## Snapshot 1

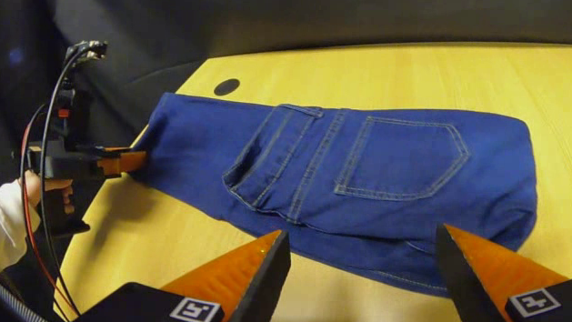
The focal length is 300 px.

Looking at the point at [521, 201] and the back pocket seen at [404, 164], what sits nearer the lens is the point at [521, 201].
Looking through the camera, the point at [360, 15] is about 49.4 cm away.
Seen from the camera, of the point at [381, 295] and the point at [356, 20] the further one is the point at [356, 20].
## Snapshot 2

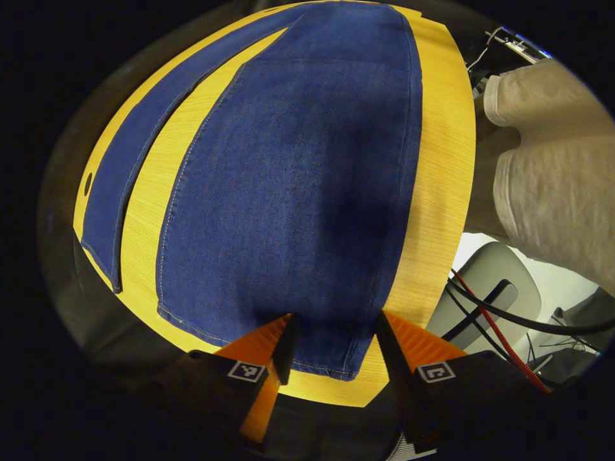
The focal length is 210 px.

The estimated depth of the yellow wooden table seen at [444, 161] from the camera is 10.8 cm.
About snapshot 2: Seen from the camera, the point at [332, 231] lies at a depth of 11.9 cm.
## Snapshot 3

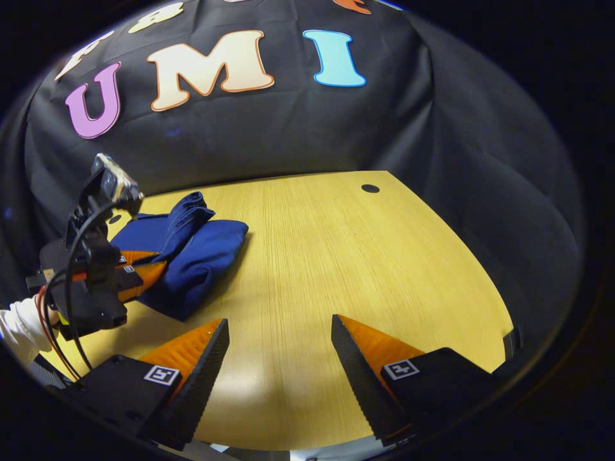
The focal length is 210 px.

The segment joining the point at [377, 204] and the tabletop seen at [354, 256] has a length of 22.7 cm.
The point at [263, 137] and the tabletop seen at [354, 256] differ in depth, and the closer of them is the tabletop seen at [354, 256].
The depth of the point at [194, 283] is 27.6 cm.
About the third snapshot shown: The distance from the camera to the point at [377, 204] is 52.7 cm.
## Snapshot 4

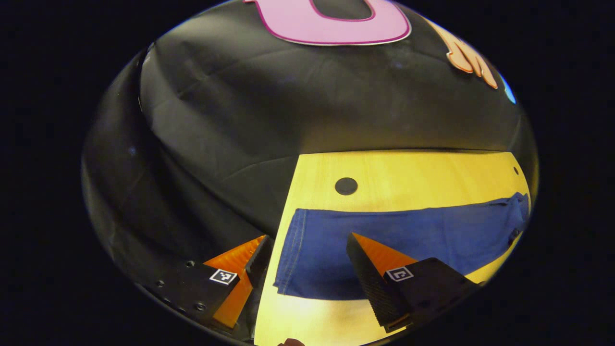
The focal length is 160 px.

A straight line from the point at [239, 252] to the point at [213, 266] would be 3.0 cm long.
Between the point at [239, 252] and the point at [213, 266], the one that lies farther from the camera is the point at [239, 252].
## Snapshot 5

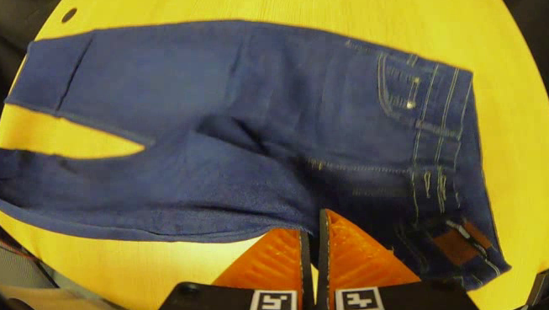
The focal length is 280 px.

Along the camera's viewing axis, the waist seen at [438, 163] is 26.8 cm out.
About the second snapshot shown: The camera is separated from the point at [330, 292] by 11.7 cm.
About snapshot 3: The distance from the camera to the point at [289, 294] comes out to 31.0 cm.
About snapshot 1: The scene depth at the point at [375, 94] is 44.6 cm.
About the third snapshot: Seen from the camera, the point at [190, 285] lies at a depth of 27.1 cm.
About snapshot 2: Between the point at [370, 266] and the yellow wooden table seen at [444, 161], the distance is 9.5 cm.
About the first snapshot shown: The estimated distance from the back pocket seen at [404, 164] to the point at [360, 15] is 39.3 cm.
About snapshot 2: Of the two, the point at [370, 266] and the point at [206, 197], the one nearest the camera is the point at [370, 266].
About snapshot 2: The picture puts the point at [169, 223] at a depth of 14.2 cm.
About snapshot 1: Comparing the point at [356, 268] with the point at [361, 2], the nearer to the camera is the point at [356, 268].
